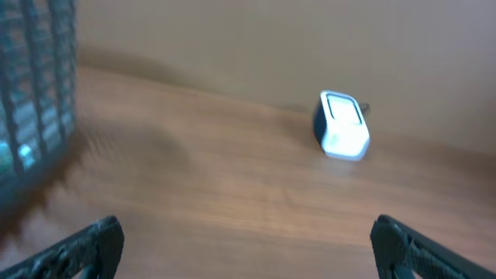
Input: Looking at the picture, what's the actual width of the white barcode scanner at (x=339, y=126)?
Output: About 10.3 cm
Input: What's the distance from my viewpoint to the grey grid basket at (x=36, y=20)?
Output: About 22.2 cm
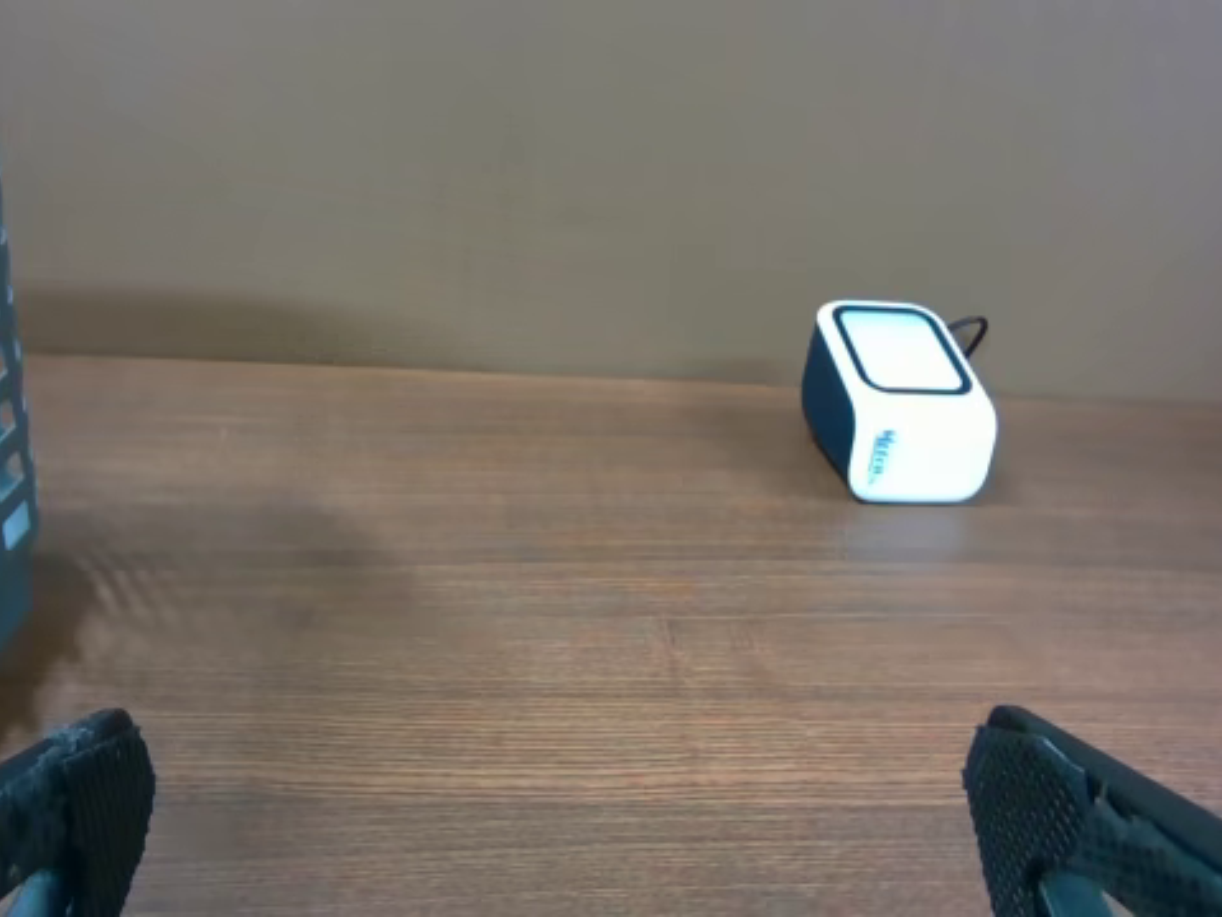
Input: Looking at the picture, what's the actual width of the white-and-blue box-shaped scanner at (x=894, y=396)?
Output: About 11.3 cm
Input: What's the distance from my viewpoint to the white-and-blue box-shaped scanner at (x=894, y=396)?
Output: About 48.2 cm
